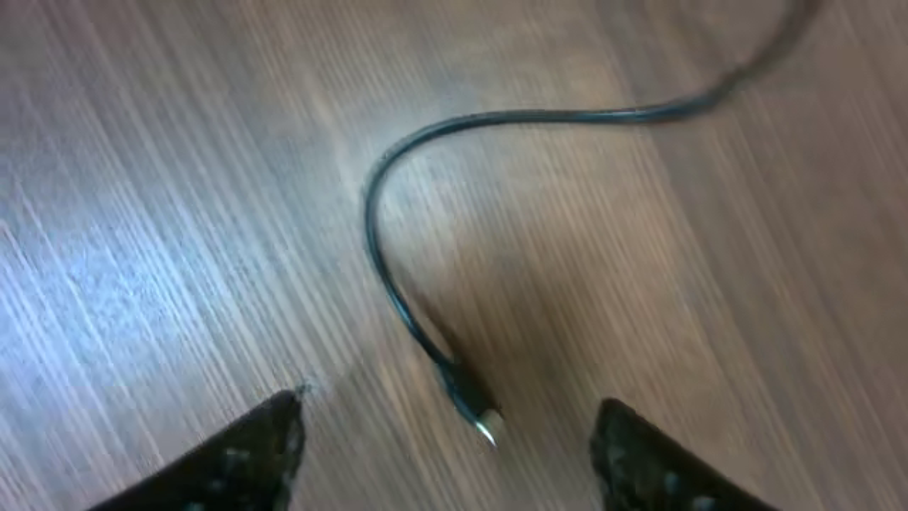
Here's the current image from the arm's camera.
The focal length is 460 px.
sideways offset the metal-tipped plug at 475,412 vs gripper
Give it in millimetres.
Something like 7 mm right.

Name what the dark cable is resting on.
A brown wood-grain surface.

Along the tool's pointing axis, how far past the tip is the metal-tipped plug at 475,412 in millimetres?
Close to 38 mm.

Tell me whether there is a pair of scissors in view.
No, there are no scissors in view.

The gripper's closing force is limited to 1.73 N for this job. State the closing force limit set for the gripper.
1.73 N

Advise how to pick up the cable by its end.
Grip the dark plug housing gently from both sides, avoiding the metal tip and not pulling on the thin cord.

